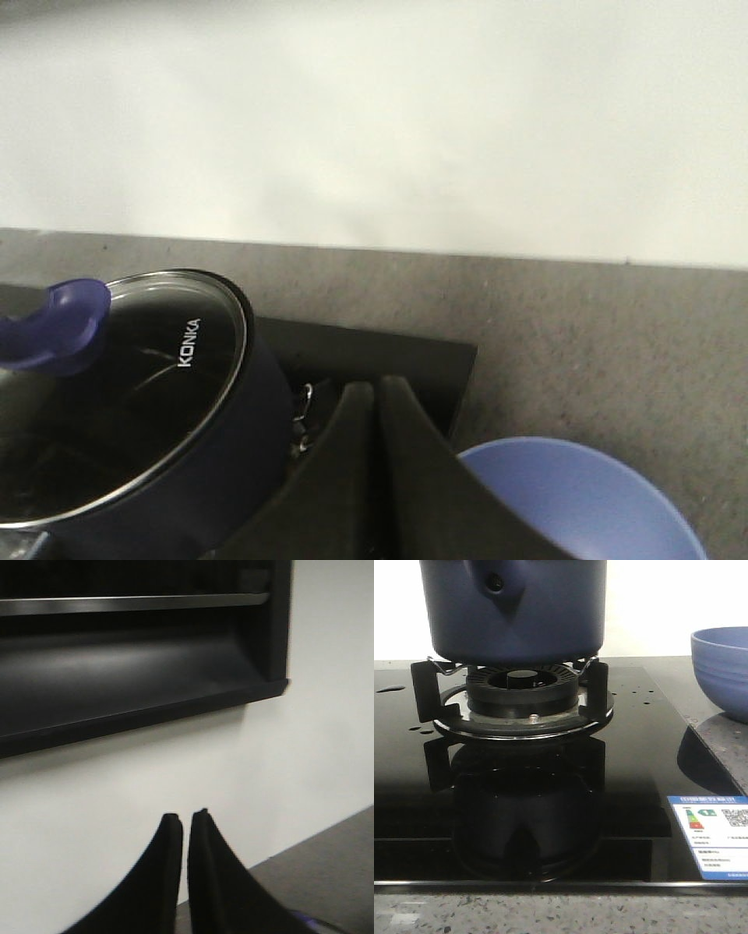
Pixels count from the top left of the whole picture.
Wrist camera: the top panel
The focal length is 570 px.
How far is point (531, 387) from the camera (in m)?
0.415
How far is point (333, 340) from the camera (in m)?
0.494
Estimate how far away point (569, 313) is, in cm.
45.2
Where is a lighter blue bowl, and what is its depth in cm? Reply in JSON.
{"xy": [578, 496], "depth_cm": 30.8}
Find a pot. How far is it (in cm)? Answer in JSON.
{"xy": [140, 467], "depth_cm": 27.0}
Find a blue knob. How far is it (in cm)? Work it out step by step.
Location: (52, 327)
Edges: (55, 285), (55, 376)
Apparent size = 376 − 285 = 91 px
Actual size ≈ 5.0 cm
Depth = focal length × actual size / apparent size = 570 × 5.0 / 91 = 31.3 cm
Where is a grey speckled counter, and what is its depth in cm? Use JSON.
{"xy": [585, 338], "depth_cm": 43.3}
